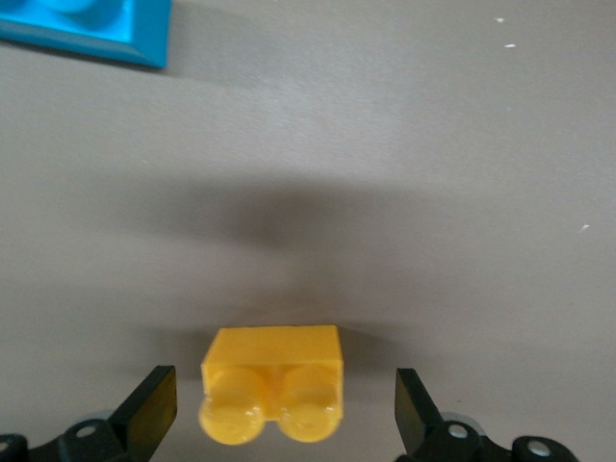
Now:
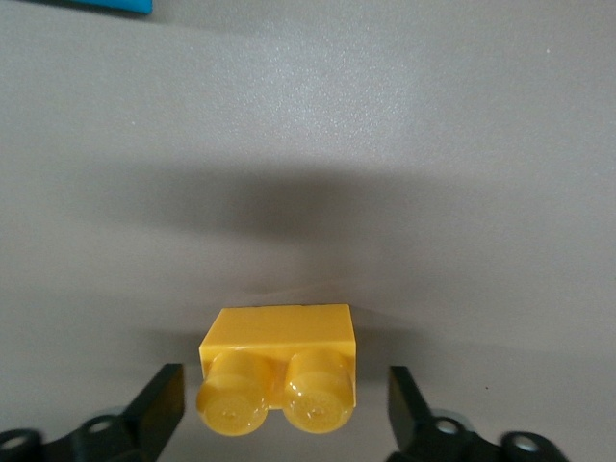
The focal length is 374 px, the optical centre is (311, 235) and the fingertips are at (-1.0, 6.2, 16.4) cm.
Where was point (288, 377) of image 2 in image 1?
[282, 392]
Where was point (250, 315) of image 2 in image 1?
[247, 335]
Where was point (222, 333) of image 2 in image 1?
[222, 352]
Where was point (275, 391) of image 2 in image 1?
[270, 404]
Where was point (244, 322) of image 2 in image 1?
[242, 342]
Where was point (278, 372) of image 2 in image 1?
[273, 386]
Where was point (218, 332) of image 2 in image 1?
[218, 351]
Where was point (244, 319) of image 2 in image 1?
[242, 339]
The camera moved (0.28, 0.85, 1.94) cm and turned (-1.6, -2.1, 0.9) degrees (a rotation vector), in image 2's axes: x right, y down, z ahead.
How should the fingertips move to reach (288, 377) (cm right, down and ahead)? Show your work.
Match in image 1: (282, 392)
Lens distortion: small
With the camera's turn undone = (282, 392) rotated by (1.6, 2.1, -0.9) degrees = (298, 380)
Shift in x = 298 − 288 = 10 px
Pixels from centre = 298 − 311 = -13 px
Depth = (focal length × move right − pixels from centre × move ahead) ÷ shift = (374 × 0.28 − (-13) × 1.94) ÷ 10 = (104.72 − (-25.22)) ÷ 10 = 129.94 ÷ 10 = 13.0 cm
Right of the camera = (x − centre x) × depth ÷ focal length = (288 − 311) × 13.0 ÷ 374 = -0.8 cm
Down from the camera = (y − centre y) × depth ÷ focal length = (377 − 235) × 13.0 ÷ 374 = 4.9 cm
From the fingertips = (right, down, depth) − fingertips = (-0.8, 4.9, 13.0) − (-1.0, 6.2, 16.4) = (0.2, -1.3, -3.4) cm
Between the fingers? maybe
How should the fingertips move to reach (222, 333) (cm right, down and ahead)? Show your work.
Match in image 1: (222, 352)
Lens distortion: small
With the camera's turn undone = (222, 352) rotated by (1.6, 2.1, -0.9) degrees = (239, 341)
Shift in x = 239 − 222 = 17 px
Pixels from centre = 239 − 311 = -72 px
Depth = (focal length × move right − pixels from centre × move ahead) ÷ shift = (374 × 0.28 − (-72) × 1.94) ÷ 17 = (104.72 − (-139.68)) ÷ 17 = 244.4 ÷ 17 = 14.4 cm
Right of the camera = (x − centre x) × depth ÷ focal length = (222 − 311) × 14.4 ÷ 374 = -3.4 cm
Down from the camera = (y − centre y) × depth ÷ focal length = (333 − 235) × 14.4 ÷ 374 = 3.8 cm
From the fingertips = (right, down, depth) − fingertips = (-3.4, 3.8, 14.4) − (-1.0, 6.2, 16.4) = (-2.4, -2.4, -2.0) cm
Between the fingers? no
